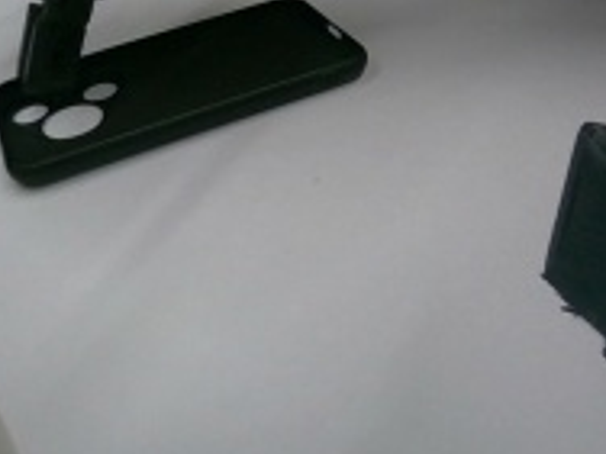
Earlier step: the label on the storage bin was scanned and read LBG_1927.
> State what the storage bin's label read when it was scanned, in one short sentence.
The storage bin's label read LBG_1927.
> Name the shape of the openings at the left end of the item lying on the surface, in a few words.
Round or oval
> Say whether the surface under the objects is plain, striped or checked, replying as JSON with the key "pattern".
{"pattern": "plain"}
> What depth does the camera see the phone case at column 217, row 72 at? Answer in a sentence.
The phone case at column 217, row 72 sits about 0.329 metres away.
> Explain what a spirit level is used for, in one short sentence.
A spirit level is used to check whether a surface is perfectly horizontal or vertical.
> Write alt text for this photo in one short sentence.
A dark phone case with camera cutouts lies on a pale surface.
